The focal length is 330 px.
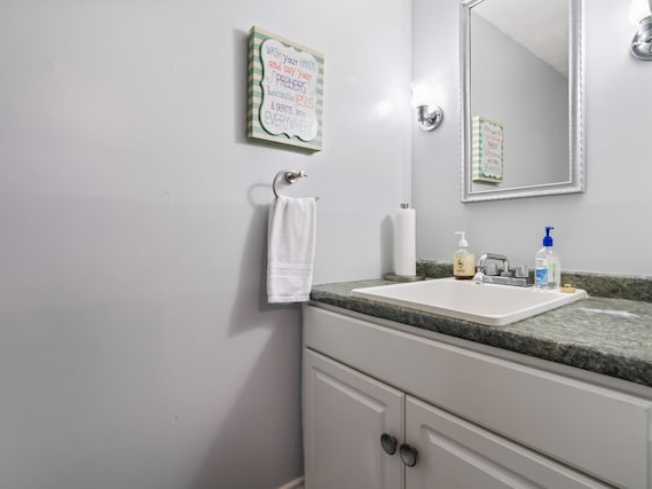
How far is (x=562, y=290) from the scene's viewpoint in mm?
1018

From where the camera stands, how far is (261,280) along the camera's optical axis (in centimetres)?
113

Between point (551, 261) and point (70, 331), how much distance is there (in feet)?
4.55

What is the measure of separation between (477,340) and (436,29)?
1406 mm

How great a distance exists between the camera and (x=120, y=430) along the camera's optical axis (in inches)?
35.8

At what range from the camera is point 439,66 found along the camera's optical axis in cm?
146

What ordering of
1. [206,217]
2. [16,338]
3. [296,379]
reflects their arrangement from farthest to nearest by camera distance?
[296,379]
[206,217]
[16,338]

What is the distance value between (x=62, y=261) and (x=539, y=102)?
1539 millimetres

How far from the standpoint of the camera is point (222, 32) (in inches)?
40.9

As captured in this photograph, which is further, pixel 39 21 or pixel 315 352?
pixel 315 352

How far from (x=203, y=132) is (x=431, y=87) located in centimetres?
103

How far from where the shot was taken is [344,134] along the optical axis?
1323mm

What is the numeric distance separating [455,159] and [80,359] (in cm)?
145

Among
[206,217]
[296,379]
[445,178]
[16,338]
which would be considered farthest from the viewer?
[445,178]

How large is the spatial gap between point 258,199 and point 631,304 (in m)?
1.12

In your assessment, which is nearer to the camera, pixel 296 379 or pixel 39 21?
pixel 39 21

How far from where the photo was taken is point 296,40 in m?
1.19

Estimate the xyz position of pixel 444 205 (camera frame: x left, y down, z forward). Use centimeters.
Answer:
(-51, -17, 145)

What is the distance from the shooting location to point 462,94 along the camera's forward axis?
1.37 meters

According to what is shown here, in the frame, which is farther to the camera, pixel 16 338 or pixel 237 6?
pixel 237 6

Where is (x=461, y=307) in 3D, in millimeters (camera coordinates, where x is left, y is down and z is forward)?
(-484, 226, 1192)

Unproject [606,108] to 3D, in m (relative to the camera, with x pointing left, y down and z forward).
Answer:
(-0.85, -0.42, 1.02)

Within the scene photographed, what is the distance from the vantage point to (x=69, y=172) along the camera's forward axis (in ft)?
2.71
